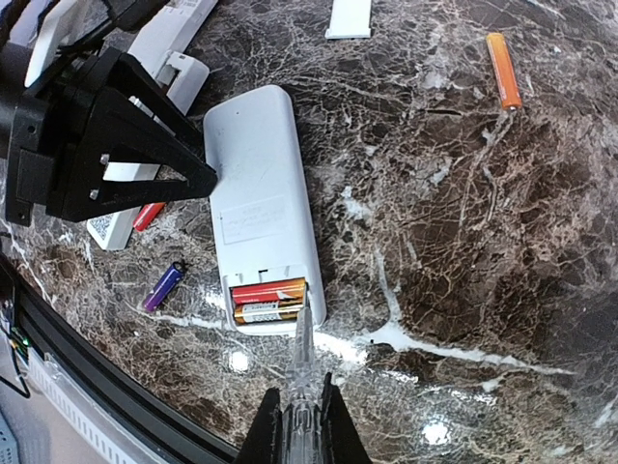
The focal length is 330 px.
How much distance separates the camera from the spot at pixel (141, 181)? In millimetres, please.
Approximately 155 mm.
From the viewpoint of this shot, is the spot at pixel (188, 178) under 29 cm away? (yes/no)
Yes.
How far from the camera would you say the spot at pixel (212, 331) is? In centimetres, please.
Approximately 19.5 cm.
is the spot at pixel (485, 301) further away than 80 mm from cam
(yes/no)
Yes.
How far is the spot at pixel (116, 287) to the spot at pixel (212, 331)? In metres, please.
Approximately 0.101 m.
